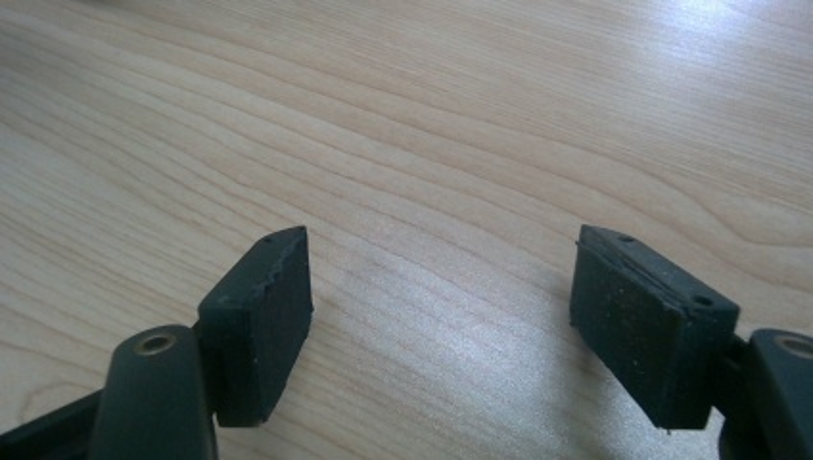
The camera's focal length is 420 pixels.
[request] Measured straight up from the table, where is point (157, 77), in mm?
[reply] Approx. 0 mm
